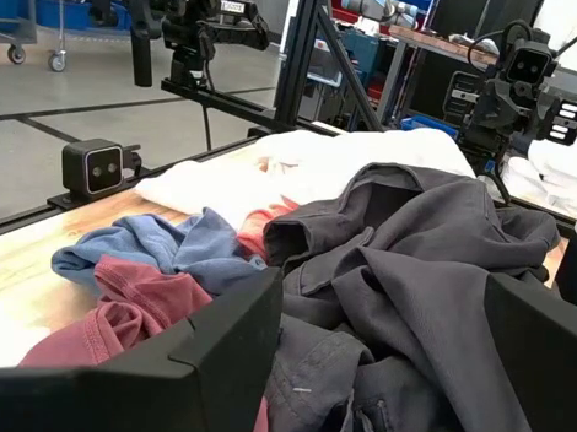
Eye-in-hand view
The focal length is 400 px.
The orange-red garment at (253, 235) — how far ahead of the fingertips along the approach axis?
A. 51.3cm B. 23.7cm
B

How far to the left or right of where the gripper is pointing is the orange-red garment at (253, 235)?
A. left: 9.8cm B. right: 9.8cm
A

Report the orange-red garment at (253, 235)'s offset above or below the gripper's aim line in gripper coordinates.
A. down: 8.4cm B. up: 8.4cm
A

